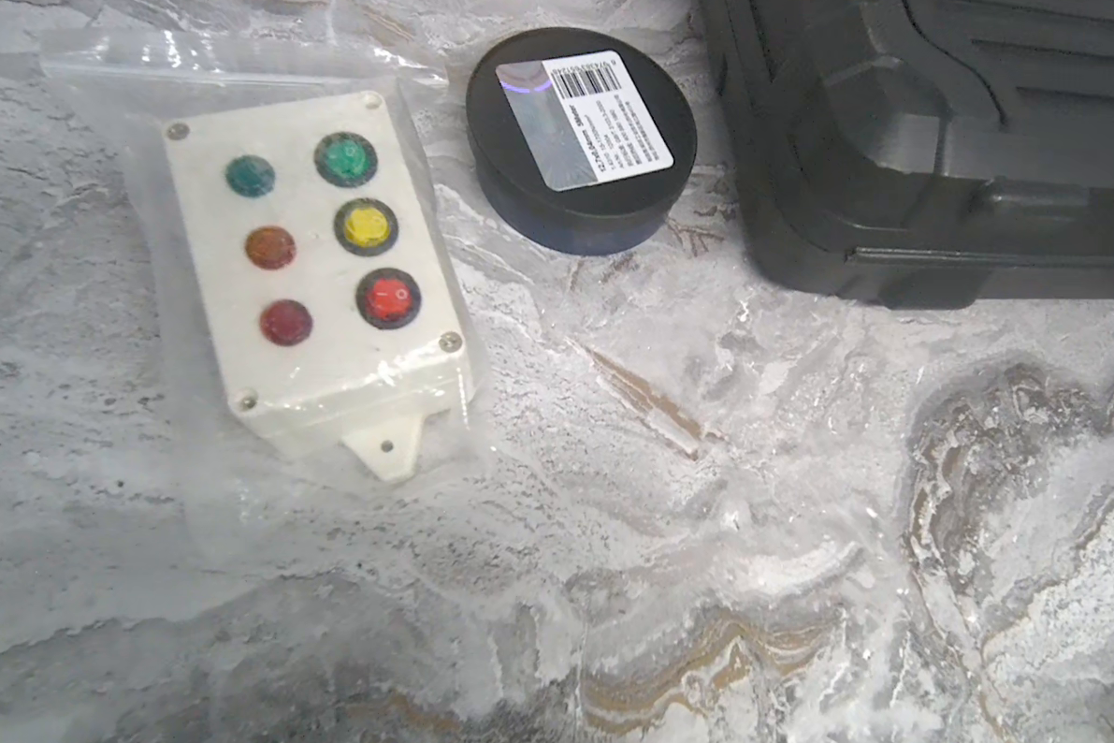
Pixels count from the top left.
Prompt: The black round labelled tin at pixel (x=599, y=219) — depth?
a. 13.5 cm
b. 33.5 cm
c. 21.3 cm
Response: c.

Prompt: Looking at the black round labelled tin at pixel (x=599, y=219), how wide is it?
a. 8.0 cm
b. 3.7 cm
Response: a.

